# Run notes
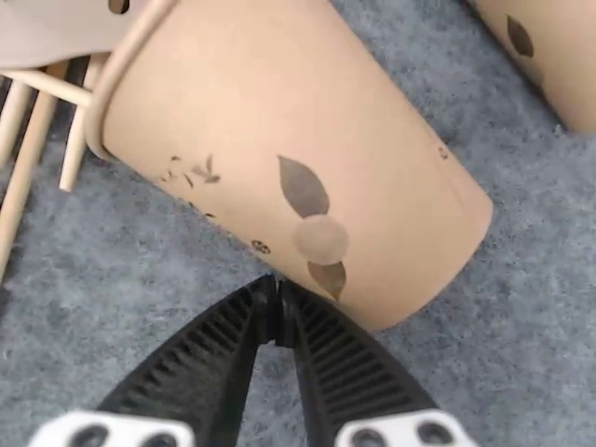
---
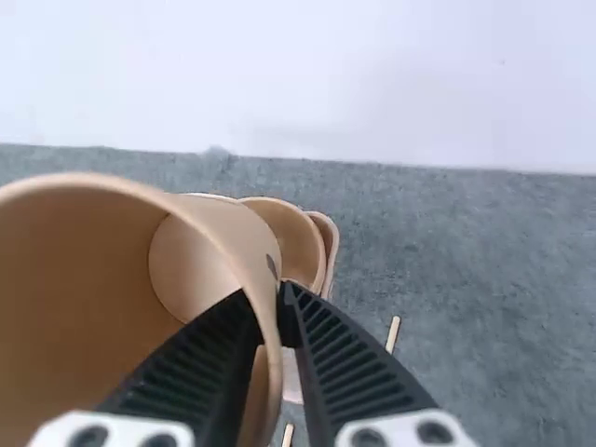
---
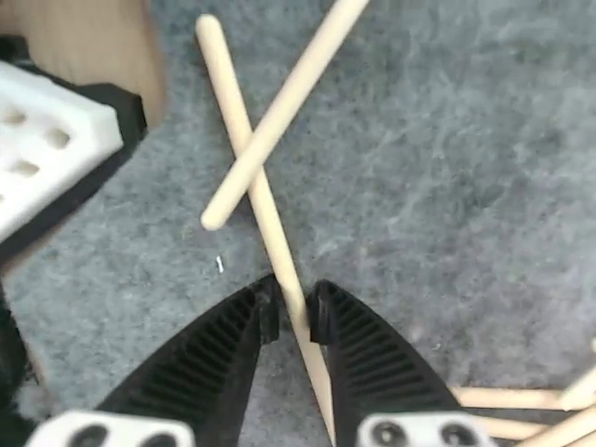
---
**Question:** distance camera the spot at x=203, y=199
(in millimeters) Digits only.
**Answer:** 108

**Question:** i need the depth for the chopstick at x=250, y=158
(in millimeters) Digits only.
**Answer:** 99

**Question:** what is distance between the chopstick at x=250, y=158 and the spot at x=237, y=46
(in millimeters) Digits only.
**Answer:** 25

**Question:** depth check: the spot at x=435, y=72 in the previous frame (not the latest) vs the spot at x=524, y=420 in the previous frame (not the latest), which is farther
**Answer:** spot at x=435, y=72 in the previous frame (not the latest)

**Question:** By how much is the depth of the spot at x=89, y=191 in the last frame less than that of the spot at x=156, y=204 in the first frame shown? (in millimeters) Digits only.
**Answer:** 42

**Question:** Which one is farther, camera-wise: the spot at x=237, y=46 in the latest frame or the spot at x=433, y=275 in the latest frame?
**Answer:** spot at x=433, y=275 in the latest frame

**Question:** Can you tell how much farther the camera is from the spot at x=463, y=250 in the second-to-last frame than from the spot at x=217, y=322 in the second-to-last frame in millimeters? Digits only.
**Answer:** 276

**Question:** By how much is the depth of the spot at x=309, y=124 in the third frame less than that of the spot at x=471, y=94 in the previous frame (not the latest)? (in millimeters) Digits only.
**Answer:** 273

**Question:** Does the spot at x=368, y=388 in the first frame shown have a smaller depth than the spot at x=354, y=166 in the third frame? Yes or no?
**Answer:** Yes

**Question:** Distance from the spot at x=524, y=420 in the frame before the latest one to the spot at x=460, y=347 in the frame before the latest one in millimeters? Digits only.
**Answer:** 64

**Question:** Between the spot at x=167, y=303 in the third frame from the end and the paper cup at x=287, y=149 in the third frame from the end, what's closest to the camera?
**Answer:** paper cup at x=287, y=149 in the third frame from the end

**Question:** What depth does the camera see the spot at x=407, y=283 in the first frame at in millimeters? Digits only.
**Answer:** 112

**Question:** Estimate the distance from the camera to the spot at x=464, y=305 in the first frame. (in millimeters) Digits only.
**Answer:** 152

